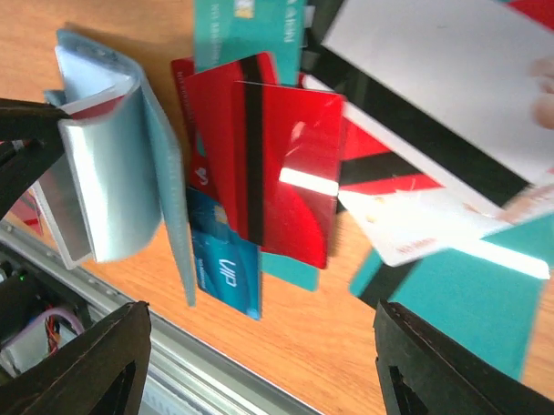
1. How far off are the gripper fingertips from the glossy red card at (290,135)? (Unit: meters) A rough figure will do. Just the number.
0.09
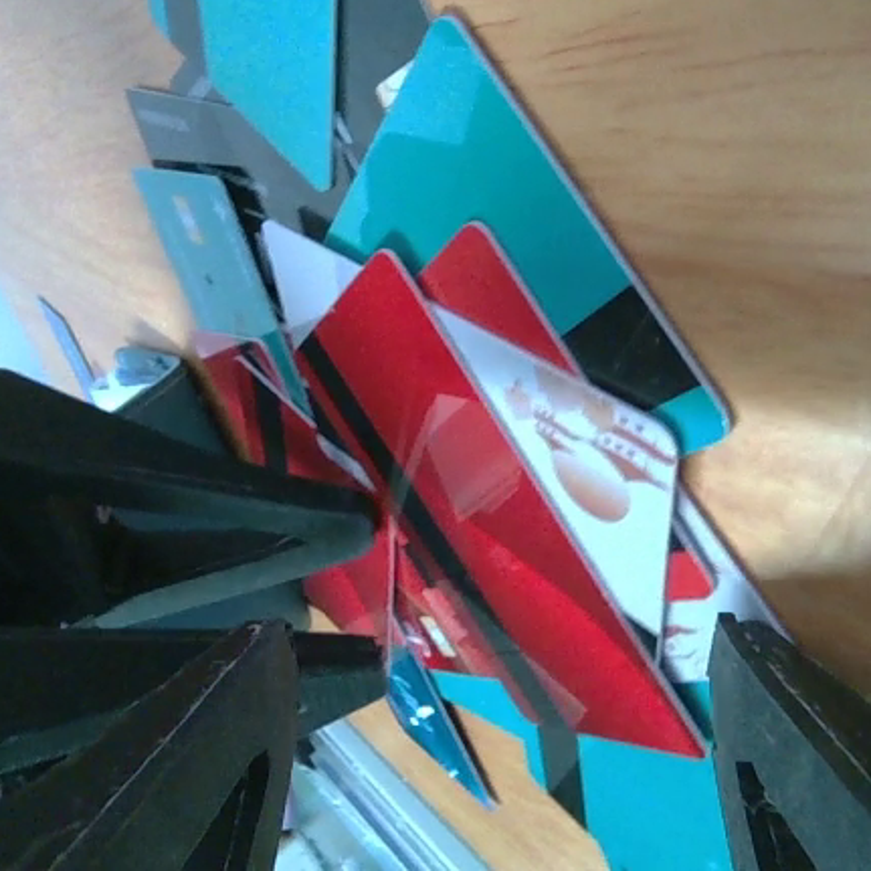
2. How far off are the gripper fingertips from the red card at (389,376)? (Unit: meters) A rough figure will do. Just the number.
0.05
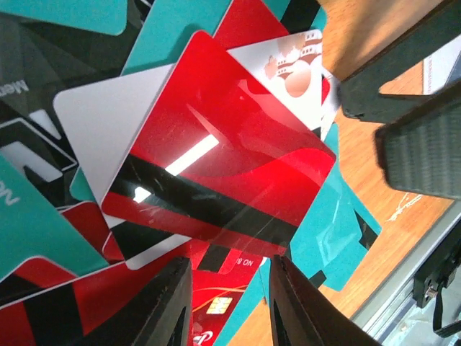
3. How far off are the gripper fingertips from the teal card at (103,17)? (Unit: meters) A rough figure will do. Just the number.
0.08
